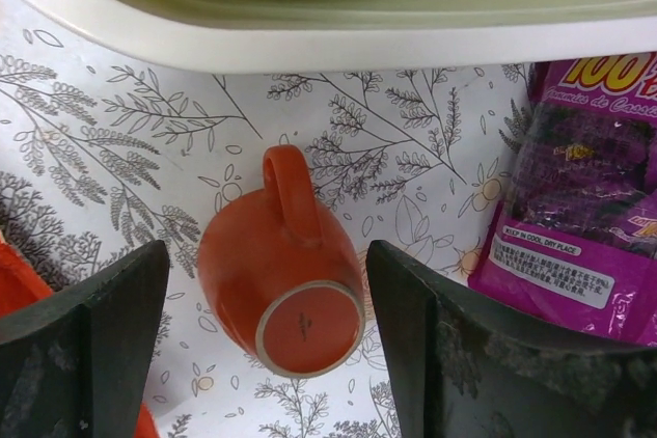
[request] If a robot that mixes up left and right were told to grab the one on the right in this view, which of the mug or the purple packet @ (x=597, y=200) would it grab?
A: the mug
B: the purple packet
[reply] A
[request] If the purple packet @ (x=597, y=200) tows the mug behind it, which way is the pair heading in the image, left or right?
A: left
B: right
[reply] B
